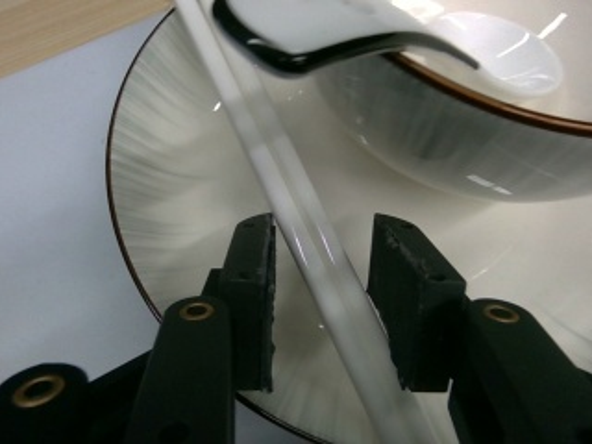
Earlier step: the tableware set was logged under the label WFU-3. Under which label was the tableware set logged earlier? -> WFU-3
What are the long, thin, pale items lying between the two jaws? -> A pair of chopsticks
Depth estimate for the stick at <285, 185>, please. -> 9.4 cm
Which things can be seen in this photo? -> A plate, a bowl, a pair of chopsticks, spoons and a robot gripper are in view.
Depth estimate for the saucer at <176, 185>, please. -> 12.8 cm
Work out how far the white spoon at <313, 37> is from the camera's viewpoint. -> 5.0 cm
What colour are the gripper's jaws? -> The gripper's jaws are black.
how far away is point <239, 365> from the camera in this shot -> 7.1 cm
